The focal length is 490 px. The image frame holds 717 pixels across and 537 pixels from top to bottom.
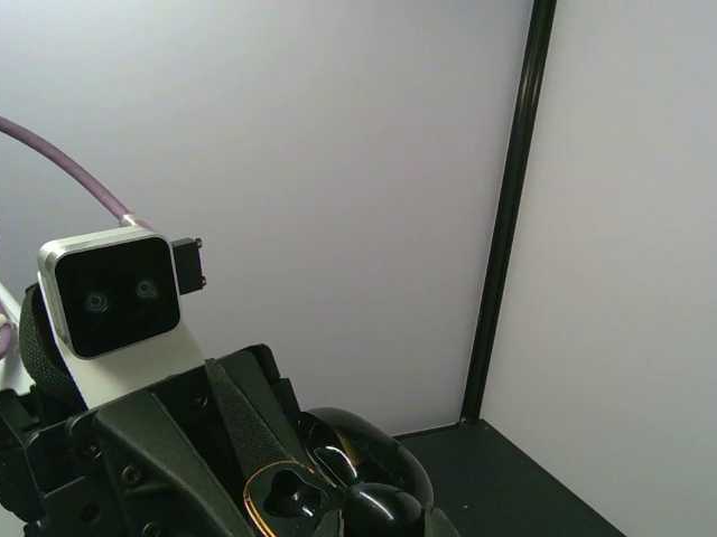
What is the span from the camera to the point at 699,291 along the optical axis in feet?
2.012

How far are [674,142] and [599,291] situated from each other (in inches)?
9.36

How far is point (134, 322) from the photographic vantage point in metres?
0.186

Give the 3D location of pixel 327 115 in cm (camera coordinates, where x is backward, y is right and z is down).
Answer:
(-74.6, -4.7, -23.5)

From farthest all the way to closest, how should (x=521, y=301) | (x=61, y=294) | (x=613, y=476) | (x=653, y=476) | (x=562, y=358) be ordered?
(x=521, y=301), (x=562, y=358), (x=613, y=476), (x=653, y=476), (x=61, y=294)

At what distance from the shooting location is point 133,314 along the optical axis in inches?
7.27

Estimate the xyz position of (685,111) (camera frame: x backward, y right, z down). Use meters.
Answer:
(-0.627, 0.434, -0.209)

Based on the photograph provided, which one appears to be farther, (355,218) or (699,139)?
(355,218)

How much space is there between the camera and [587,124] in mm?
763

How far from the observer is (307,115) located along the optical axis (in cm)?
73.2

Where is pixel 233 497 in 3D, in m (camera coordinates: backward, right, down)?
(-0.150, -0.039, 0.071)

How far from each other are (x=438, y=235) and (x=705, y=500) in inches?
21.67

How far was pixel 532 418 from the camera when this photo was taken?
0.874 metres

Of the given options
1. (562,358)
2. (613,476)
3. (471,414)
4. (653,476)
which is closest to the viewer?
(653,476)

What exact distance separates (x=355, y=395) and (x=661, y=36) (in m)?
0.743

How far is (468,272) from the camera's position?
3.096ft

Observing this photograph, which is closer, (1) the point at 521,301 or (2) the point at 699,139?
(2) the point at 699,139

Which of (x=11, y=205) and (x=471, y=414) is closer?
(x=11, y=205)

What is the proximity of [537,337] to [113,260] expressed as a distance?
0.812 m

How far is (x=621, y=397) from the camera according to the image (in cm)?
71.5

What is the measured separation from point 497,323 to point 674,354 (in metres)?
0.353

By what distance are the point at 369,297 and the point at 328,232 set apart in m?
0.144

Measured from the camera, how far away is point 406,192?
2.753ft
